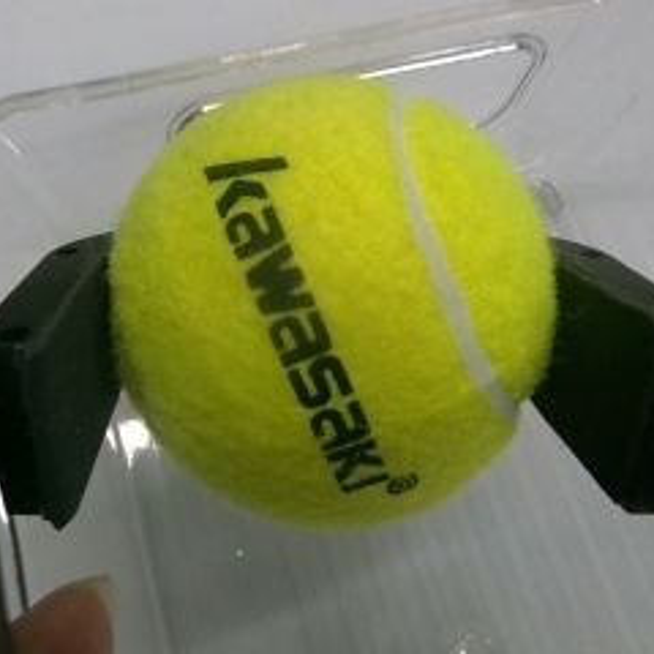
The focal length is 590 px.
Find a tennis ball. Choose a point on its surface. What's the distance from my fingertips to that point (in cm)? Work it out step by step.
Where the fingertips would meet: at (309, 301), depth ≈ 10.8 cm
Tennis ball: at (333, 292), depth ≈ 7.5 cm
Ahead = object depth − fingertip depth = 7.5 − 10.8 = -3.3 cm
Right of the fingertips ≈ 0.2 cm
Down from the fingertips ≈ 0.0 cm
Straight-line distance = √(ahead² + right² + down²) = √((-3.3)² + 0.2² + 0.0²) = 3.3 cm
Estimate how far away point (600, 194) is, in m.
0.190
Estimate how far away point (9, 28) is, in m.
0.211
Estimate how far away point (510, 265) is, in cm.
8.1
